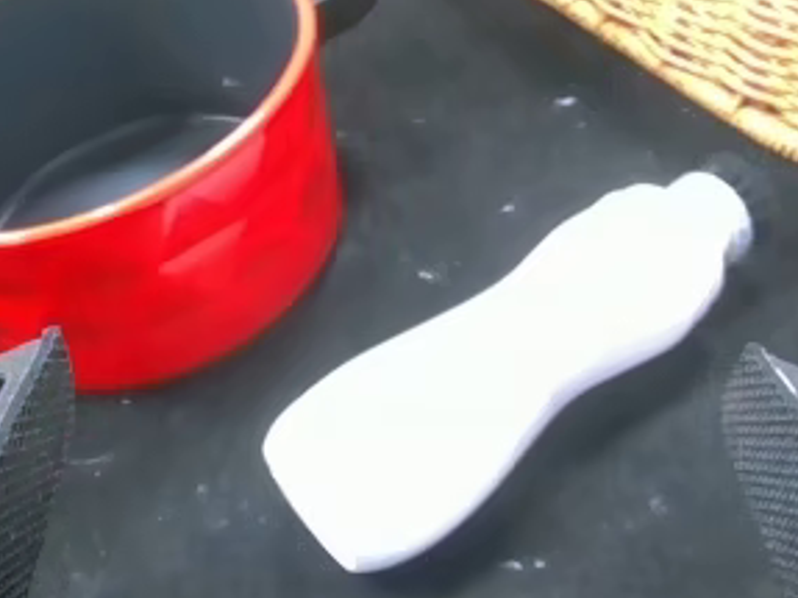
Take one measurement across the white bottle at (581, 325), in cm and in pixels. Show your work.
Physical span ≈ 14.0 cm
Opposite edges: (300, 513), (749, 214)
Span in pixels = sqrt((749 - 300)^2 + (513 - 214)^2) = 539 px
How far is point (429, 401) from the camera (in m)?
0.214
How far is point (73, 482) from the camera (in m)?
0.260
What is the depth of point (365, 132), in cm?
32.7
